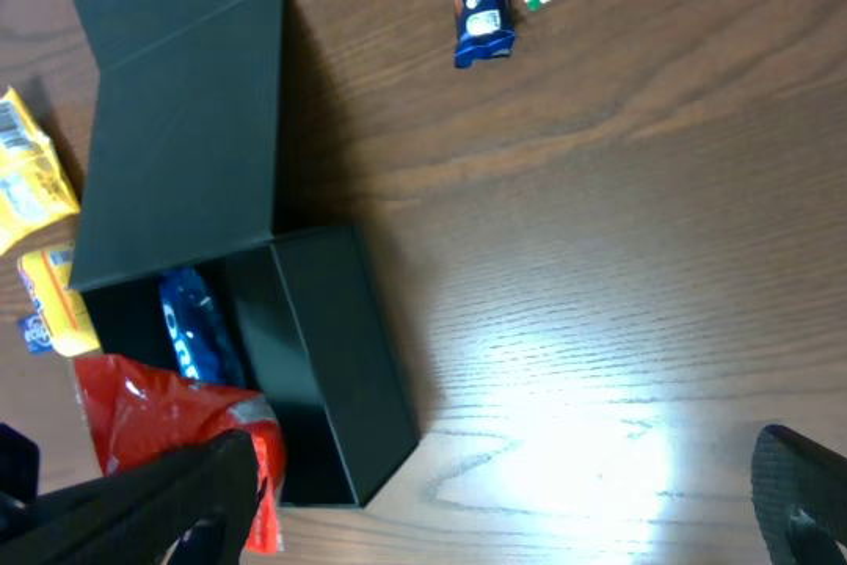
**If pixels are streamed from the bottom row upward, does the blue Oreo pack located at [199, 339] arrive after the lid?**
No.

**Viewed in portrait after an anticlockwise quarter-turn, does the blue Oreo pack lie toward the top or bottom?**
Bottom.

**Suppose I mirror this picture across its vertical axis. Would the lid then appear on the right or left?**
Right.

